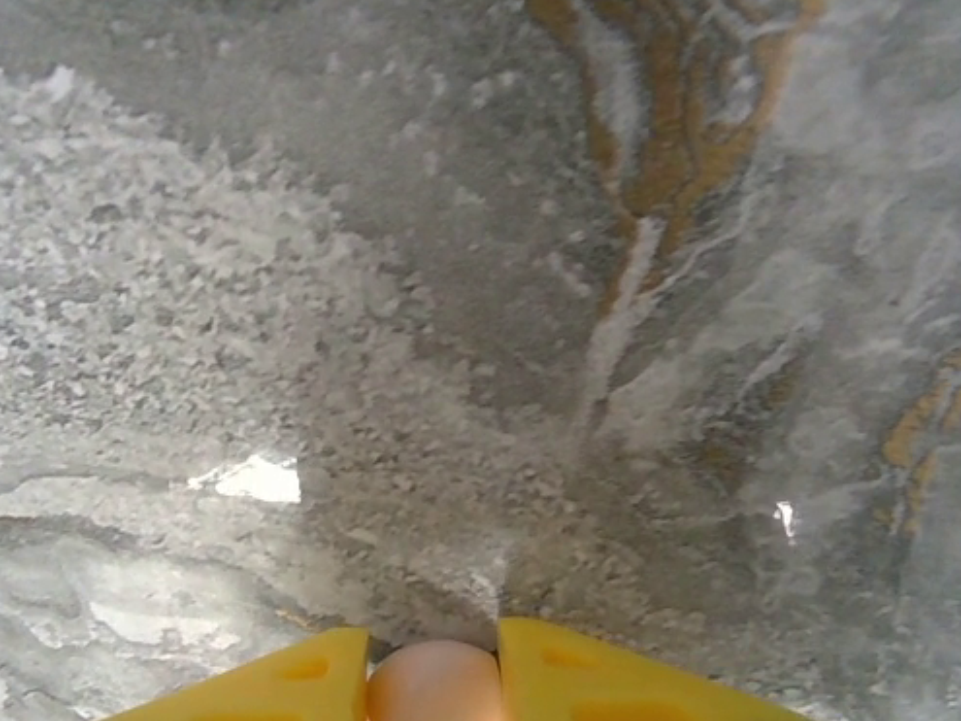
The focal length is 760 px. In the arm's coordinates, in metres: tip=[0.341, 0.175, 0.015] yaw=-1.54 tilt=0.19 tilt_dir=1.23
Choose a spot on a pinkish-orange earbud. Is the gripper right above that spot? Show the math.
Pinkish-orange earbud: pixel (437, 698)
Spot straight below the gripper: (434, 659)
Offset right in the picture ≈ 0.002 m
Offset up in the picture ≈ -0.001 m
Picture right, in the arm's axes = (cos(yaw), sin(yaw)) = (cos(-1.54), sin(-1.54)) = (0.031, -1.000)
Picture up, in the arm's axes = (-sin(yaw), cos(yaw)) = (1.000, 0.031)
Move = offset right × picture right + offset up × picture up = 0.002 × (0.031, -1.000) + (-0.001) × (1.000, 0.031) = (-0.001, -0.002) m
Goal = tip + move = (0.341, 0.175) + (-0.001, -0.002) = (0.340, 0.173) m
Distance to move = √((-0.001)² + (-0.002)²) = 0.002 m
Lined up (within 0.02 m)? 0.002 < 0.02, so yes
